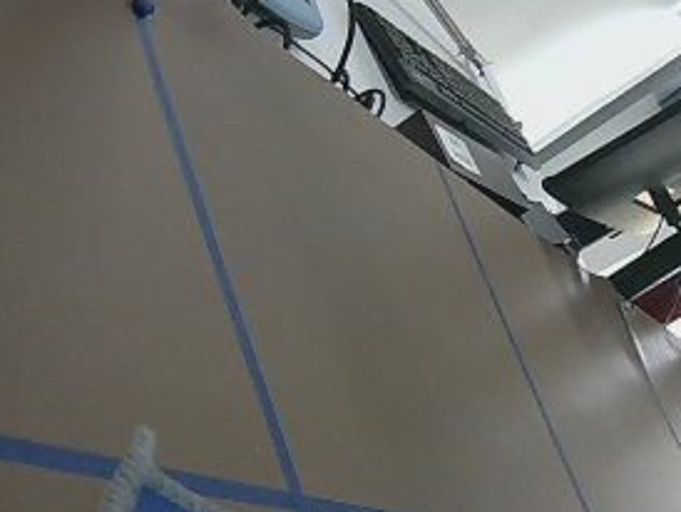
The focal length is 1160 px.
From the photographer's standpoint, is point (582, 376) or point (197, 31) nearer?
point (197, 31)

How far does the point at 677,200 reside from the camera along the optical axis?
148.3 cm

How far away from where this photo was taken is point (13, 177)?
1.704 feet

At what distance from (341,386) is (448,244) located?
327mm

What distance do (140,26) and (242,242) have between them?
149 millimetres

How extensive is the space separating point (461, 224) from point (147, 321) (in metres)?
0.531

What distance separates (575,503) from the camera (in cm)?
86.8

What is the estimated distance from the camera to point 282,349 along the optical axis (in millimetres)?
625

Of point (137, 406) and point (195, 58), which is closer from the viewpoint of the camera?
point (137, 406)

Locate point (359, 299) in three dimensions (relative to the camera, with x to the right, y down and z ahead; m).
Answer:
(0.012, 0.028, 0.747)

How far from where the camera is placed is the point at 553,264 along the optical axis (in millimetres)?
1222

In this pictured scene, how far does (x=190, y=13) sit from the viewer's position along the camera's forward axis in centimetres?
78.3

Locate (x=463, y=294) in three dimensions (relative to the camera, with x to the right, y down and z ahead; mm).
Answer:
(98, 31, 927)

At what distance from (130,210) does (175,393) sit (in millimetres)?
107

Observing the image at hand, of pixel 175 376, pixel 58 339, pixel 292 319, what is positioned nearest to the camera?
pixel 58 339

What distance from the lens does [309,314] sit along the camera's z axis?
677 mm

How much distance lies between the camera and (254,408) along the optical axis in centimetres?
56.7

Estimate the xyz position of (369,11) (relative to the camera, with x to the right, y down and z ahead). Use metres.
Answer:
(0.039, -0.310, 1.510)

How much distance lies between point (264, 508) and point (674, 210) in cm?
107.4

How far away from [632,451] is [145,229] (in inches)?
25.80

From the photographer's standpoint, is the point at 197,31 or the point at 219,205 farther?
the point at 197,31

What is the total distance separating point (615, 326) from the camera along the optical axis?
1.315m

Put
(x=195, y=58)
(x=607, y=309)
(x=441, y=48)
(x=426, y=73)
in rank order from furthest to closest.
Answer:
(x=441, y=48) → (x=426, y=73) → (x=607, y=309) → (x=195, y=58)
